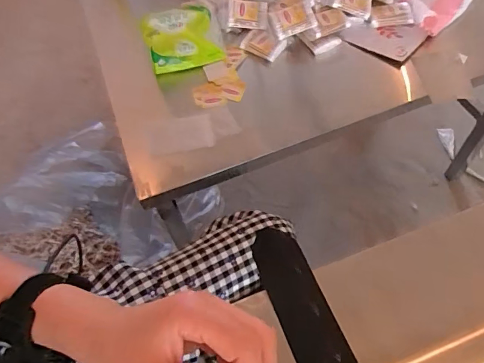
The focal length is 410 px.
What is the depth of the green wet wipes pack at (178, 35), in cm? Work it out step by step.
Edges: (145, 42), (213, 21)
Actual size ≈ 12.5 cm
Size in the image = sqrt((213 - 145)^2 + (42 - 21)^2) = 71 px
Depth = focal length * actual size / size in the image = 410 * 12.5 / 71 = 72.2 cm
